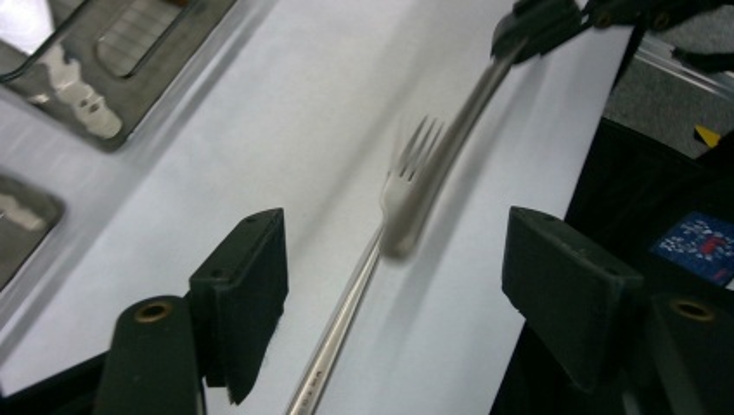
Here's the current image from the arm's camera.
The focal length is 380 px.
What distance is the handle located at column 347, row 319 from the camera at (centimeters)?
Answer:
around 21.0 centimeters
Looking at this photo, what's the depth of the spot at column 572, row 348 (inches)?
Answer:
around 2.9 inches
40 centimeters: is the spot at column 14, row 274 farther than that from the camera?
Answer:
no
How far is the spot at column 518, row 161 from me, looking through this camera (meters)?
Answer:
around 0.245 meters
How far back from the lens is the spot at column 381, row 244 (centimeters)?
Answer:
around 22.3 centimeters
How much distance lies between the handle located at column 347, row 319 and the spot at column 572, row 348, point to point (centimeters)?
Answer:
around 14.9 centimeters
